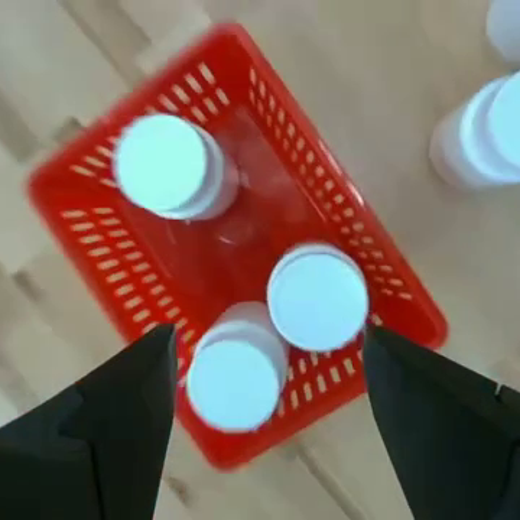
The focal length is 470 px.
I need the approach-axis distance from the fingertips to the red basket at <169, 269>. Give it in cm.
13.7 centimetres
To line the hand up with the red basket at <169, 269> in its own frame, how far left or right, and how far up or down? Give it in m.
0.042 metres left / 0.033 metres down
